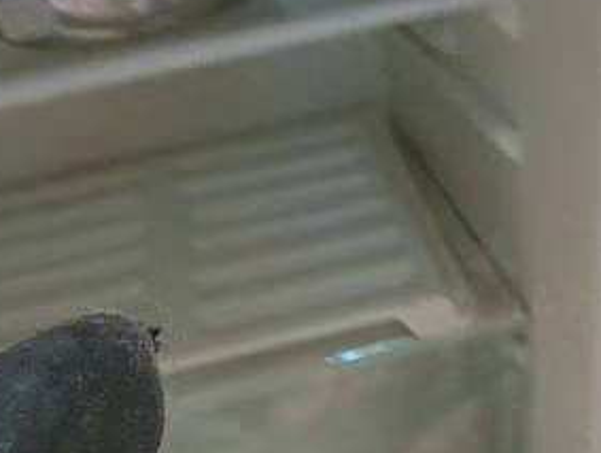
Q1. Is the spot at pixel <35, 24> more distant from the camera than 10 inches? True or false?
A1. true

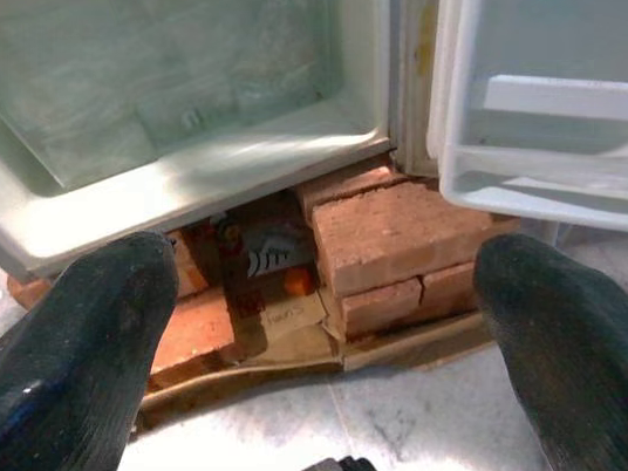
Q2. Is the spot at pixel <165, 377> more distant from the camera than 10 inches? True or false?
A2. true

